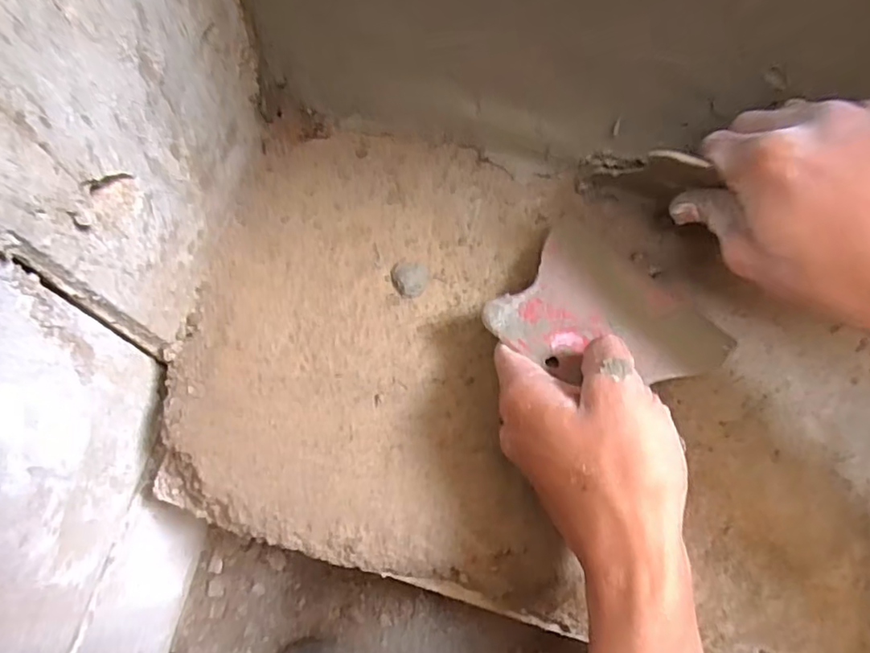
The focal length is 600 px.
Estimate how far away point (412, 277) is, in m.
0.380
